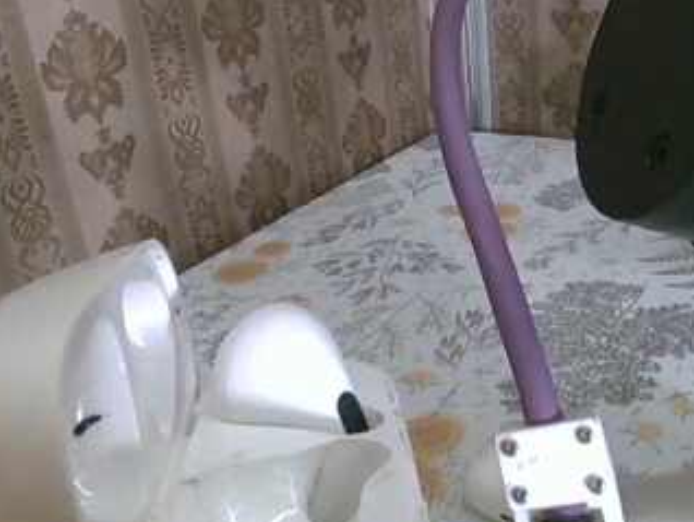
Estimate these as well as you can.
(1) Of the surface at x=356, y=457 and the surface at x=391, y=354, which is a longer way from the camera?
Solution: Comparing the surface at x=356, y=457 with the surface at x=391, y=354, the object at greater depth is the surface at x=391, y=354.
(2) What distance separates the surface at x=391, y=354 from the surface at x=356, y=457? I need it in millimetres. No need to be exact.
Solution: The estimated distance from the surface at x=356, y=457 to the surface at x=391, y=354 is 414 mm.
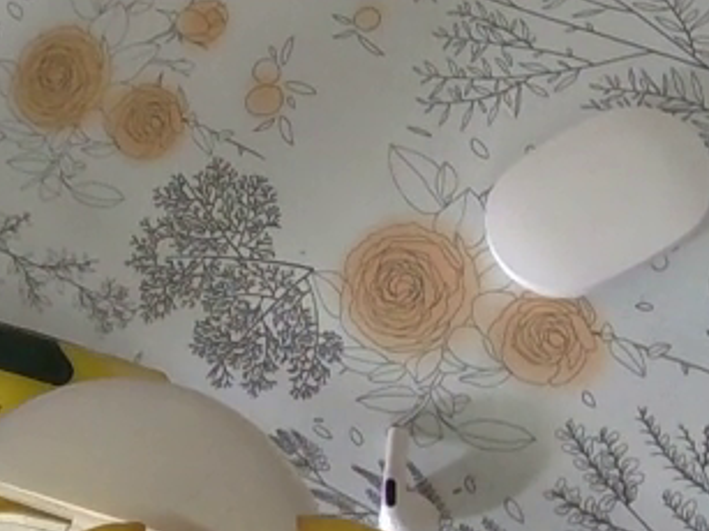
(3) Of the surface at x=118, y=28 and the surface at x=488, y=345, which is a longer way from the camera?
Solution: Comparing the surface at x=118, y=28 with the surface at x=488, y=345, the object at greater depth is the surface at x=118, y=28.
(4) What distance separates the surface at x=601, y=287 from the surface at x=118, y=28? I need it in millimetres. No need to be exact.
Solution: The estimated distance from the surface at x=118, y=28 to the surface at x=601, y=287 is 184 mm.
